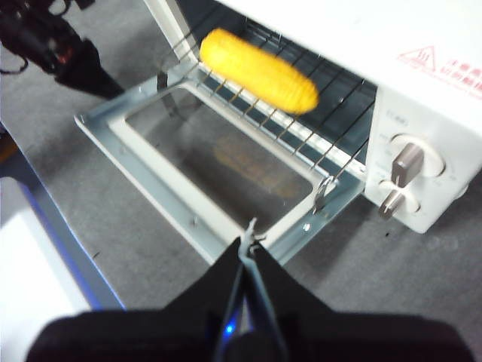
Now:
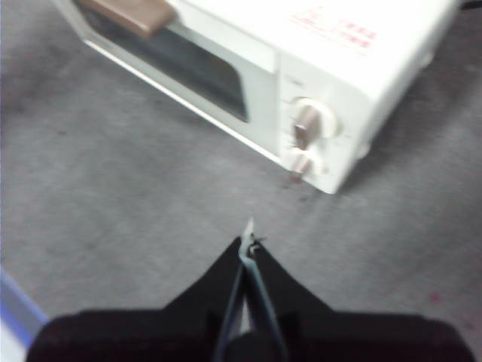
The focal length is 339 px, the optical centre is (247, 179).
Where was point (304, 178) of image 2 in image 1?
[394, 214]
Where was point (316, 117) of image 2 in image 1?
[418, 155]
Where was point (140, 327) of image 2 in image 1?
on the gripper
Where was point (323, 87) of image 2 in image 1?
[429, 126]
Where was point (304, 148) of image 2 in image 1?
[400, 185]
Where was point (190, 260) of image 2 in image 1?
hidden
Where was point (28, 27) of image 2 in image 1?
[139, 51]
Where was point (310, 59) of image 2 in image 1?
[419, 99]
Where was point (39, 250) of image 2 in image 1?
[130, 250]
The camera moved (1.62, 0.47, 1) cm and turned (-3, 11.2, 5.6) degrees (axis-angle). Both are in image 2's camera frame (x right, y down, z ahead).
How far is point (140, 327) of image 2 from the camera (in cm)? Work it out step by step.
Same point in image 1: it moves with the camera, so can't triangulate
Depth by eye ≈ 5.4 cm
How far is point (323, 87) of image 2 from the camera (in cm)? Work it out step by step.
Same point in image 1: (429, 126)
Lens distortion: small
Corrected for the turn = (429, 126) rotated by (3, -11.2, -5.6) degrees = (346, 99)
Parallax in x = 346 − 323 = 23 px
Pixels from centre = 346 − 247 = 99 px
Depth = (focal length × move right − pixels from centre × move ahead) ÷ parallax = (339 × 1.62 − 99 × 1) ÷ 23 = (549.18 − 99) ÷ 23 = 450.18 ÷ 23 = 19.6 cm
